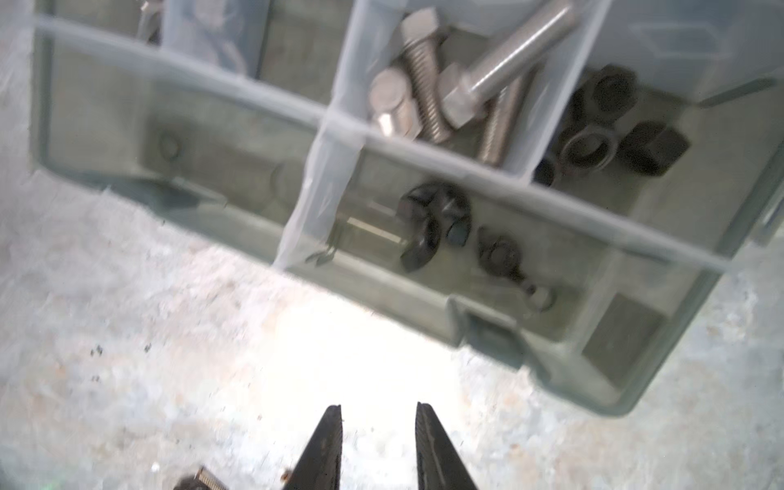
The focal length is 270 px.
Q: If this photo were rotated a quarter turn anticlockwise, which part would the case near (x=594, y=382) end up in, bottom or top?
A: Top.
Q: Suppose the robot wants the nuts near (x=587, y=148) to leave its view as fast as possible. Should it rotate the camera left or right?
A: Left.
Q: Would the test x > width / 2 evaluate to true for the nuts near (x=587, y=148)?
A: Yes.
